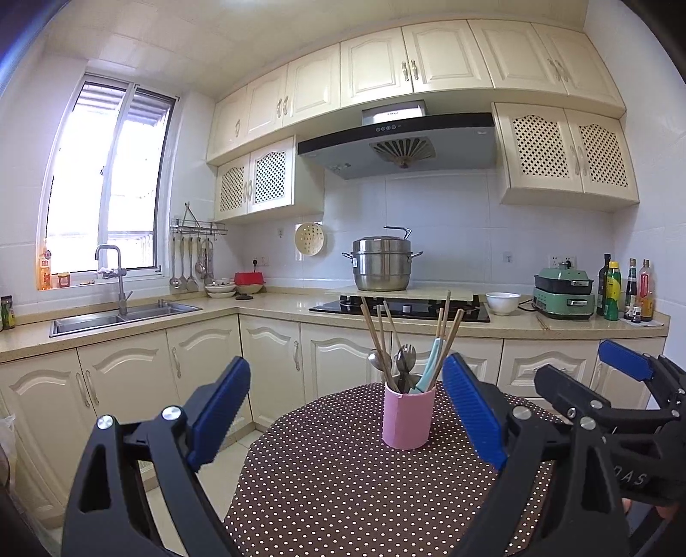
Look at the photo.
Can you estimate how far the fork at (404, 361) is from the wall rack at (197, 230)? 172 cm
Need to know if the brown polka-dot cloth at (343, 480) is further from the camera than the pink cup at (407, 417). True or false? False
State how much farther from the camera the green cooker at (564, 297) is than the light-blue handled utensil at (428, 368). 35 cm
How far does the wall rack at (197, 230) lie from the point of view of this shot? 161 cm
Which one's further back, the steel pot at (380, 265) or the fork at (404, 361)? The steel pot
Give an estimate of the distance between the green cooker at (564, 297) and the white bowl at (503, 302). 26 cm
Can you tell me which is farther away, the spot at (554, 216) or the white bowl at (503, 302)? The spot at (554, 216)
